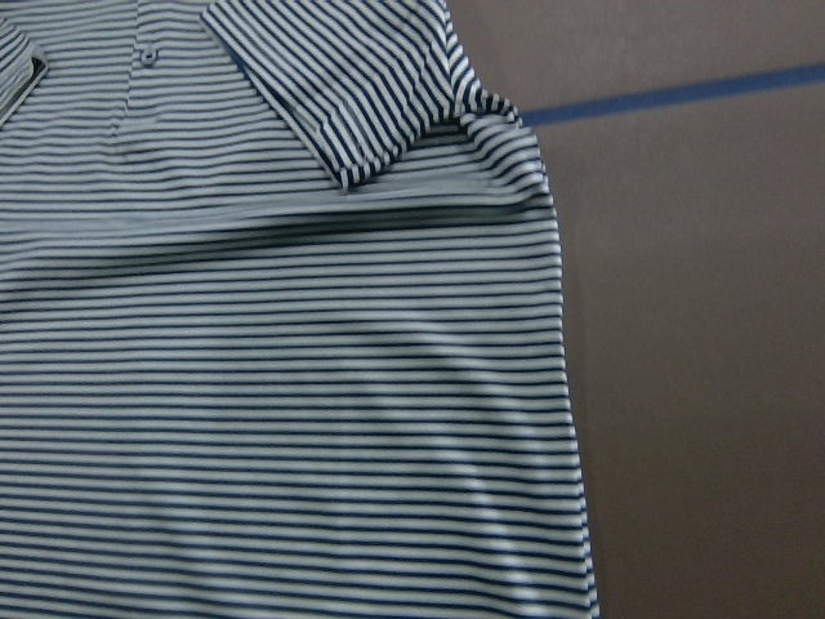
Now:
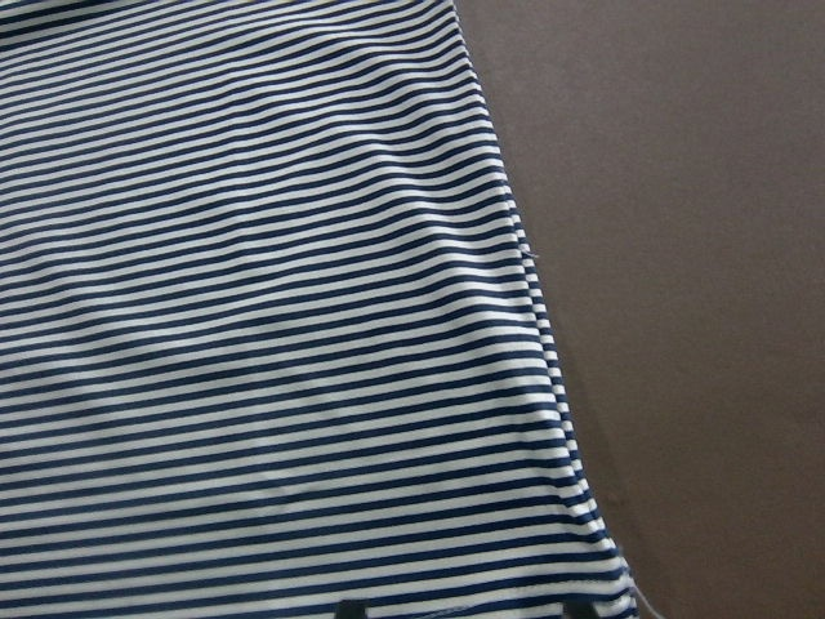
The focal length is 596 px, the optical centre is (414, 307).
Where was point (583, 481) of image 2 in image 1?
out of view
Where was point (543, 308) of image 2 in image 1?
out of view
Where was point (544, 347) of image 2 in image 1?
out of view
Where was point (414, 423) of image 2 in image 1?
out of view
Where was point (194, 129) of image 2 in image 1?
[306, 414]
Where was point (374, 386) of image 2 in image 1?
out of view
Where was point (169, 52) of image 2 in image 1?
[290, 322]
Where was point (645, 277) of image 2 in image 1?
out of view
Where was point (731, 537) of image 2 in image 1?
out of view
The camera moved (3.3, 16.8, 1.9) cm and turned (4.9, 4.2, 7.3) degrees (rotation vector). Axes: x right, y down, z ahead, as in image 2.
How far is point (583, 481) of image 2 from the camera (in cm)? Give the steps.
Match in image 1: out of view, so can't triangulate
Estimated depth ≈ 19.1 cm
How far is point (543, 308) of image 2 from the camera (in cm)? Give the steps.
Match in image 1: out of view, so can't triangulate
Estimated depth ≈ 21.6 cm
